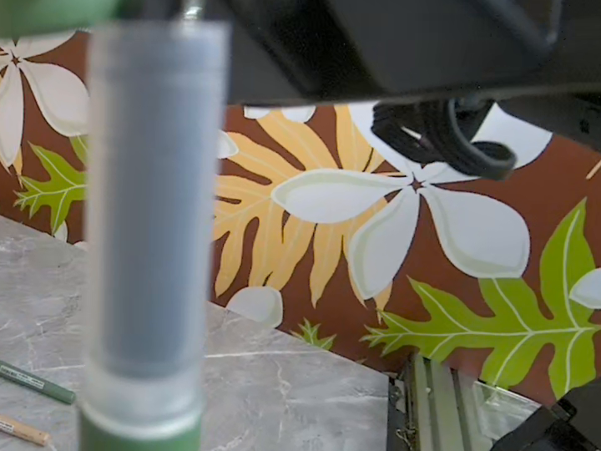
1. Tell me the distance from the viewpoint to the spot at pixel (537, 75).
The camera is 9.1 centimeters from the spot at pixel (537, 75).
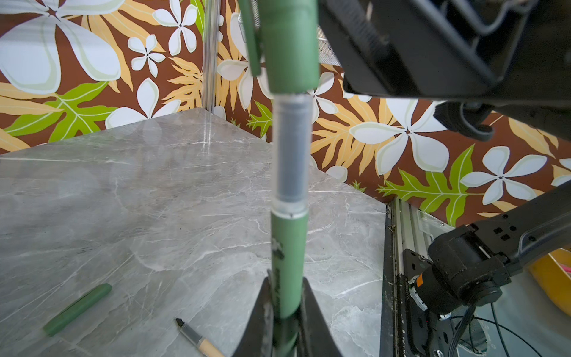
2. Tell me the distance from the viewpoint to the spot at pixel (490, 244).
The camera is 27.9 centimeters from the spot at pixel (490, 244).
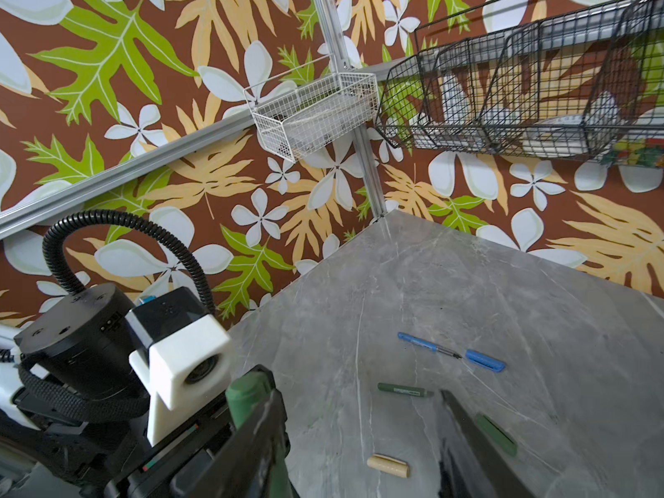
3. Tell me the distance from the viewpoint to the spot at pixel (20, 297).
The camera is 56.5 centimeters from the spot at pixel (20, 297).
